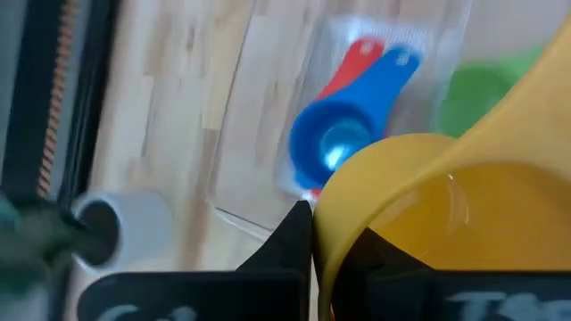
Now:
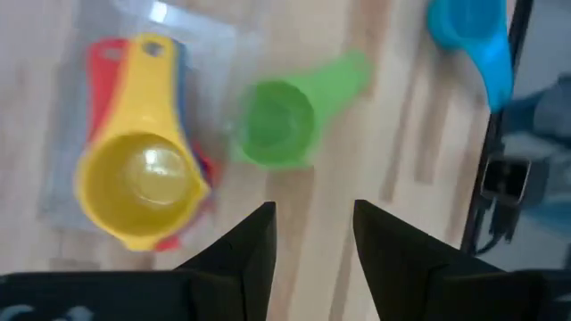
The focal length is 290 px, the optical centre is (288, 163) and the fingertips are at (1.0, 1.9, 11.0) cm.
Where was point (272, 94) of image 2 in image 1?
[482, 79]
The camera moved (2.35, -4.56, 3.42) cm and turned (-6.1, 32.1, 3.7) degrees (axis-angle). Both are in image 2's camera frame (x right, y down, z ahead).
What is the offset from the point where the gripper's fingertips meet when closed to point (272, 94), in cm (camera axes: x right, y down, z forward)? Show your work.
In image 1: (482, 79)
Lens distortion: small
With the camera's turn undone = (482, 79) rotated by (6.1, -32.1, -3.7) degrees = (294, 55)
Parallax in y = 55 - 94 = -39 px
Pixels from centre = 55 - 163 = -108 px
Depth = (focal length · move down - pixels from centre · move ahead) / parallax = (290 · (-4.56) - (-108) · 3.42) / (-39) = (-1322.4 - (-369.36)) / (-39) = -953.04 / (-39) = 24.4 cm
Right of the camera = (x - centre x) · depth / focal length = (272 - 288) · 24.4 / 290 = -1.3 cm
Down from the camera = (y - centre y) · depth / focal length = (94 - 163) · 24.4 / 290 = -5.8 cm
Offset = (right, down, depth) - fingertips = (-1.3, -5.8, 24.4) - (1.0, 1.9, 11.0) = (-2.3, -7.7, 13.4) cm
Between the fingers? no
